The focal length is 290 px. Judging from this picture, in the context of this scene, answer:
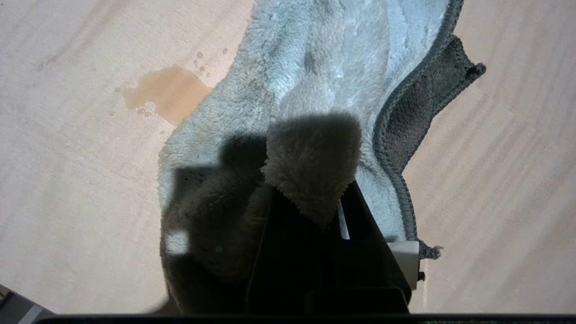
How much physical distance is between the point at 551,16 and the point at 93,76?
232mm

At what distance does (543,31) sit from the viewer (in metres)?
0.150

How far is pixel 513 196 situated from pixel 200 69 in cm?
17.3

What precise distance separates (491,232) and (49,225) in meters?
0.219

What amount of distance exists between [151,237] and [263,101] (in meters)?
0.084

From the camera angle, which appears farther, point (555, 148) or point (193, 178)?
point (555, 148)

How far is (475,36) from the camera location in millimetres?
148

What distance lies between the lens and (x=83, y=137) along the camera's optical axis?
135 mm

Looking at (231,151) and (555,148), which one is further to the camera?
(555,148)

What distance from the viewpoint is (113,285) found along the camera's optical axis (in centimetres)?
13.7

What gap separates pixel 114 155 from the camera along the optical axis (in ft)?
0.445

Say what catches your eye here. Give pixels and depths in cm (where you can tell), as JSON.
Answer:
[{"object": "brown liquid stain", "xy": [169, 92], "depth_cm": 13.7}, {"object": "fluffy light blue cloth", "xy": [315, 68]}, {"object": "pale wooden tabletop", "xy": [495, 179], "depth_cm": 15.0}]

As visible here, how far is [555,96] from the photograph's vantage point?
151 millimetres

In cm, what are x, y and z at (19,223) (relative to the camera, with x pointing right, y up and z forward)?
(-12.5, -2.8, 13.3)

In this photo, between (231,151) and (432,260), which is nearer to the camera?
(231,151)

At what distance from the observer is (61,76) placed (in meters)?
0.133

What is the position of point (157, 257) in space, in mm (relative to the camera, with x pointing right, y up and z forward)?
(-63, -45, 138)

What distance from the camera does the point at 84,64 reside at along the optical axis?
0.440 ft
